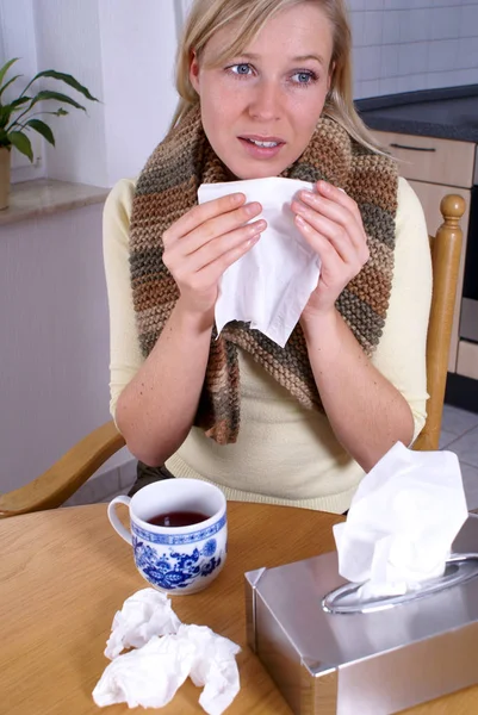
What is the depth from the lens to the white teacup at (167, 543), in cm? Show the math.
Opposite edges: (108, 519), (227, 520)
Actual size parallel to the image plane ≈ 10.8 cm
Size in pixels = √((227 − 108)² + (520 − 519)²) = 119 px
Focal length ≈ 790 px
Depth = focal length × actual size / size in pixels = 790 × 10.8 / 119 = 71.7 cm
